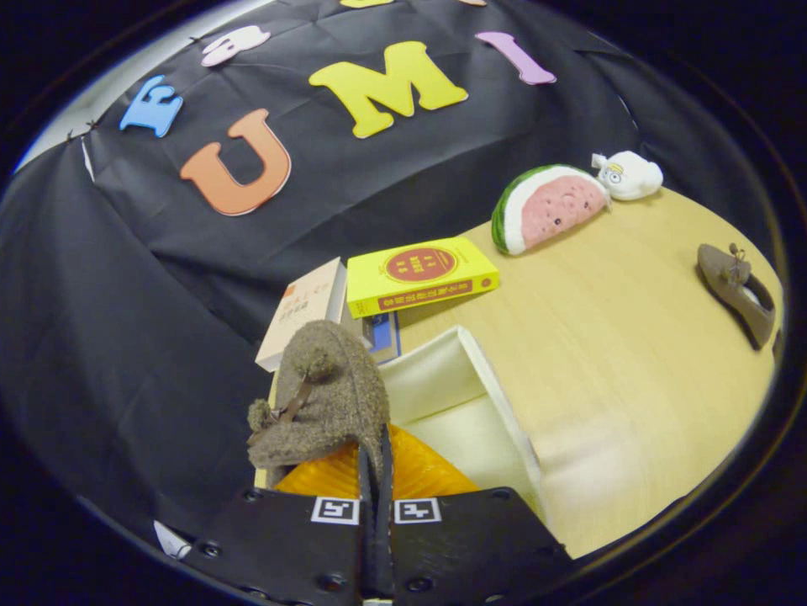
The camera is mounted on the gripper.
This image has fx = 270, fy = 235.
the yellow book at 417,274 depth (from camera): 46.2 centimetres
